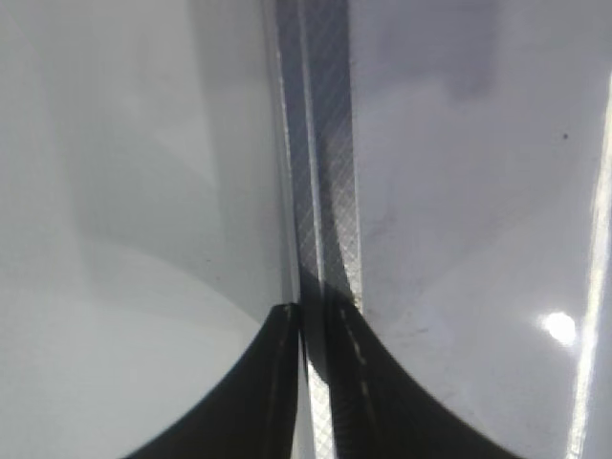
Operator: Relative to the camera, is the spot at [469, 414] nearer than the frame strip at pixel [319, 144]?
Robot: No
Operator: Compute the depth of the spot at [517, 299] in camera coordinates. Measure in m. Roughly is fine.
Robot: 0.13m
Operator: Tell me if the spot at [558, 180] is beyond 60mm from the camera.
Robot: Yes
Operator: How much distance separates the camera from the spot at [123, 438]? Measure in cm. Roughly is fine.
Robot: 14cm
